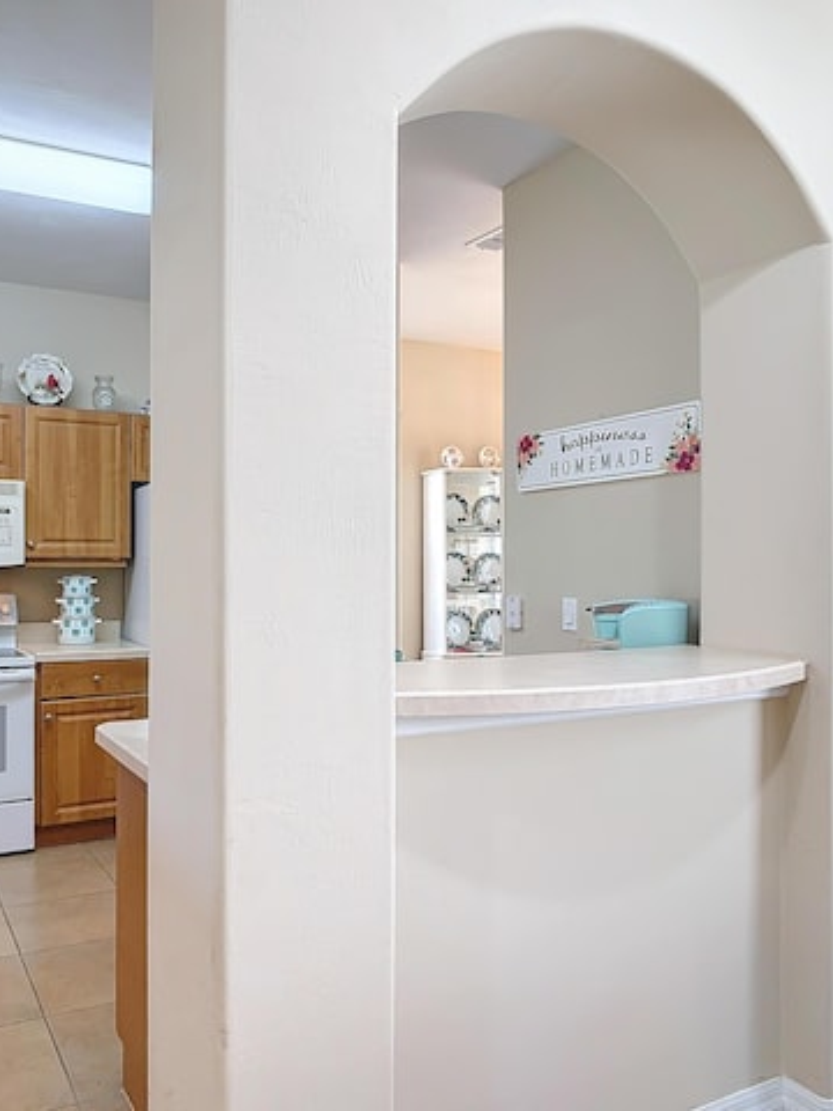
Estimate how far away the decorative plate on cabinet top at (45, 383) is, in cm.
448.8
